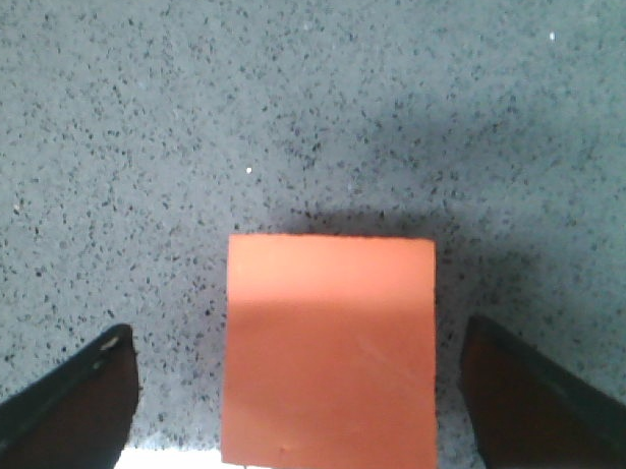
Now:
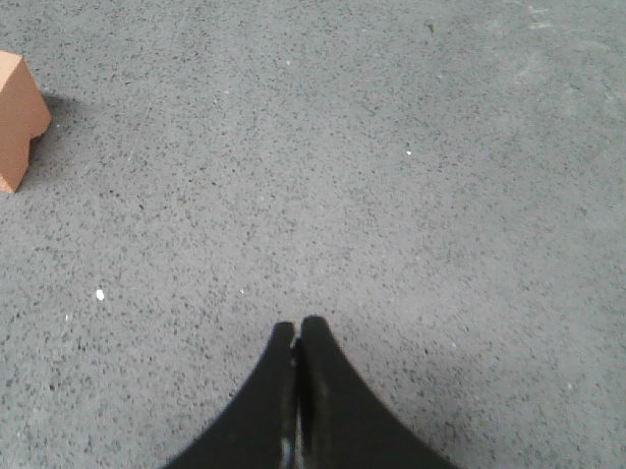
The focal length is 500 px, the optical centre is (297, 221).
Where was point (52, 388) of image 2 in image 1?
out of view
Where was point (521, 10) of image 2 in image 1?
out of view
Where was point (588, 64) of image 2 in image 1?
out of view
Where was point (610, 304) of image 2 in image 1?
out of view
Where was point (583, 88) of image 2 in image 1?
out of view
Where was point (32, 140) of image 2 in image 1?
out of view
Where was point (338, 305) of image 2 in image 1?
out of view
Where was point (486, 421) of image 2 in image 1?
out of view
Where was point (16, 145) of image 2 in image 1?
out of view
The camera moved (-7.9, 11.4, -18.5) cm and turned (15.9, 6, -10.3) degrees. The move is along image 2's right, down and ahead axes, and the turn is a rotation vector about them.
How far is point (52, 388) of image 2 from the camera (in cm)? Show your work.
Match in image 1: out of view, so can't triangulate
Estimated depth: about 27.7 cm
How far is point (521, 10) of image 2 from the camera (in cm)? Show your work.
Match in image 1: out of view, so can't triangulate
Estimated depth: about 49.0 cm
